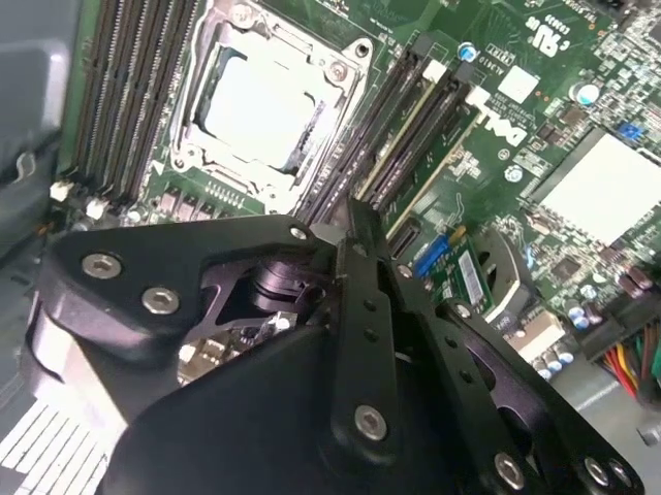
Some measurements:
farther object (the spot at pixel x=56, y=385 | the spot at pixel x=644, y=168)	spot at pixel x=644, y=168
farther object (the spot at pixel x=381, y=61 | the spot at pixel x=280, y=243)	spot at pixel x=381, y=61
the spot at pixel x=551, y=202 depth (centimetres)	19.5
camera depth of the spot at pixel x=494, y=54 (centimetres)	17.3
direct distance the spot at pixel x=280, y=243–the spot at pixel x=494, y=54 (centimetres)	13.3
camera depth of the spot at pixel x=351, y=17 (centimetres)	17.1
